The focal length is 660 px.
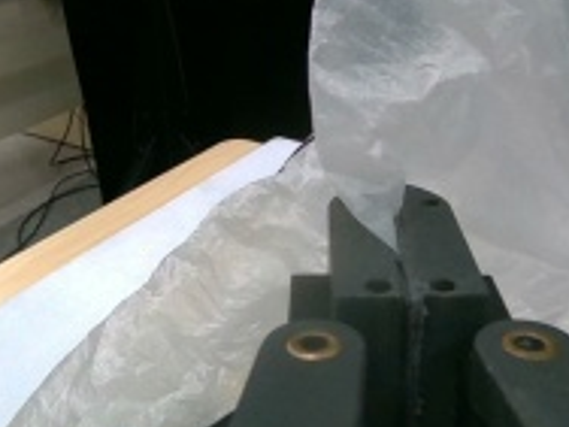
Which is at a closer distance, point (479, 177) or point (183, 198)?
point (479, 177)

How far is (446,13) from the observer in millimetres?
112

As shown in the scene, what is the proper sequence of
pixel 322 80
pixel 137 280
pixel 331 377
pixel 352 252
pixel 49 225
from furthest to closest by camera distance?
pixel 49 225 > pixel 137 280 > pixel 322 80 > pixel 352 252 > pixel 331 377

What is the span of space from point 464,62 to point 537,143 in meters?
0.026

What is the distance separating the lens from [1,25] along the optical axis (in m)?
1.669

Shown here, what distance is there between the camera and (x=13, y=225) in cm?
193.9

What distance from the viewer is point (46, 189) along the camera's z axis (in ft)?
6.955

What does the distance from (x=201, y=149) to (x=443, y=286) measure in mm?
1613

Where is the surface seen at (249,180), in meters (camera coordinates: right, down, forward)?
(-0.032, -0.032, 0.633)

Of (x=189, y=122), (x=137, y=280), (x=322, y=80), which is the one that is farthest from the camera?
(x=189, y=122)

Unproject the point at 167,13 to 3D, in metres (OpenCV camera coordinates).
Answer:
(-0.260, -0.450, 1.482)

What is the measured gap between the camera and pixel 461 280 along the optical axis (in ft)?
0.276

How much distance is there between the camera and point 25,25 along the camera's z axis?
5.676 ft

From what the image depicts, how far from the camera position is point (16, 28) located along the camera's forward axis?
171.0cm

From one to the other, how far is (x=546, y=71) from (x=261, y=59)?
1.427 m

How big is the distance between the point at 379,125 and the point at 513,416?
65 millimetres

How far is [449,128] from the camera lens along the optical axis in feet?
0.398

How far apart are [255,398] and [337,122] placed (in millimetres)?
63

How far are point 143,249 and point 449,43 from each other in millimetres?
432

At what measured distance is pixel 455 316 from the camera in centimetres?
8.1

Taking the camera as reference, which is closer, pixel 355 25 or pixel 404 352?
pixel 404 352

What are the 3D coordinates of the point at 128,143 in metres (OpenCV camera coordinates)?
(-0.378, -0.171, 1.625)

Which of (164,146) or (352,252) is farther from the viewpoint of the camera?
(164,146)
